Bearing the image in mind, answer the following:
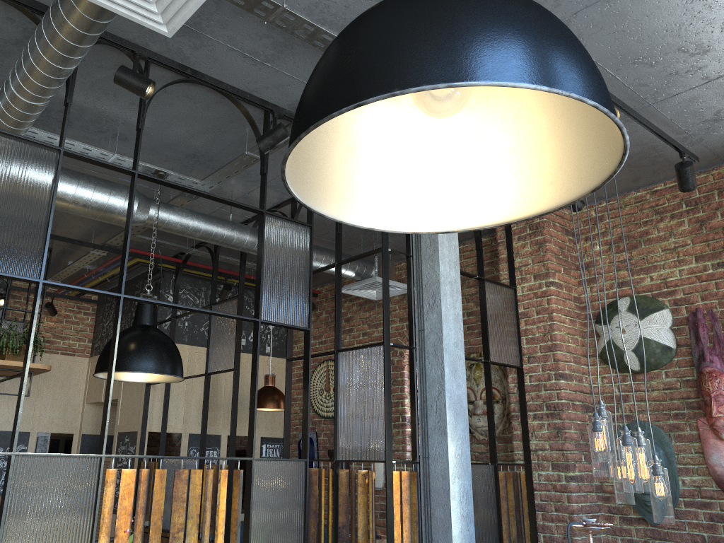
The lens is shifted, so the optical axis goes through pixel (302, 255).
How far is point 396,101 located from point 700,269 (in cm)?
372

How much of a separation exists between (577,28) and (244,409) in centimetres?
507

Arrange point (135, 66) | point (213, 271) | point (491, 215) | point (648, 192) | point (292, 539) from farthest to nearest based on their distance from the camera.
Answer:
point (213, 271)
point (648, 192)
point (292, 539)
point (135, 66)
point (491, 215)

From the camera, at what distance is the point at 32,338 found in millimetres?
2438

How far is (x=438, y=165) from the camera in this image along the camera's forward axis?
1.26 metres

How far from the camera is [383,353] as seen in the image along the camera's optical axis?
3642mm

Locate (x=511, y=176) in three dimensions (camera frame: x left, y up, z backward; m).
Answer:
(-0.40, 0.15, -1.19)

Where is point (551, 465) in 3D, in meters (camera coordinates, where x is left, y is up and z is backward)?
(-1.67, -1.41, -4.17)

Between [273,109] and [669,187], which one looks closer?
[273,109]

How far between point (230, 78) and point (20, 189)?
1.25 meters

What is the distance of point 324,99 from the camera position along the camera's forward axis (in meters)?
0.87

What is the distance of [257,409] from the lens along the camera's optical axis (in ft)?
19.3

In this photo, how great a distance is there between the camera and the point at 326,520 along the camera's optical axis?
20.5 feet

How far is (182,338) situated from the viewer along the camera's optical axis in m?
6.47

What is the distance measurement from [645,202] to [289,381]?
111 inches

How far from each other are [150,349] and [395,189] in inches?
102

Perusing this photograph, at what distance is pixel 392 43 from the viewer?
82 cm

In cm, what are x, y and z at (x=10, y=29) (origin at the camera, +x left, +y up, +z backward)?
(138, 107, -294)

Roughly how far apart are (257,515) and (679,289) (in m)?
3.12

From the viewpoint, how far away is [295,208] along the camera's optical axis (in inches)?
187

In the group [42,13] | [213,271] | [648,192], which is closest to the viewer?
[42,13]

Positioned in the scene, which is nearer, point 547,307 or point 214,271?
point 547,307

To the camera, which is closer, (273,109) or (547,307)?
(273,109)
